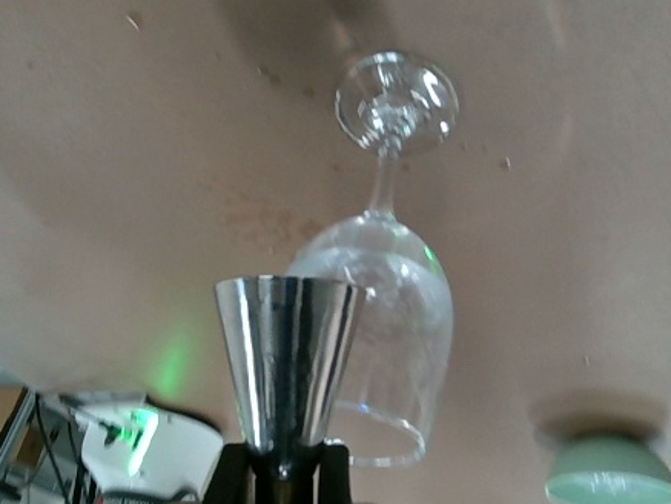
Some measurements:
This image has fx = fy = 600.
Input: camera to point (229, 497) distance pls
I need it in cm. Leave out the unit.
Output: 13.0
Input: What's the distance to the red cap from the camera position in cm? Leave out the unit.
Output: Not in view
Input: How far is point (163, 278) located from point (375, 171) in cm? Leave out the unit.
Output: 24.3
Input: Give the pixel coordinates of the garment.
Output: Garment not found
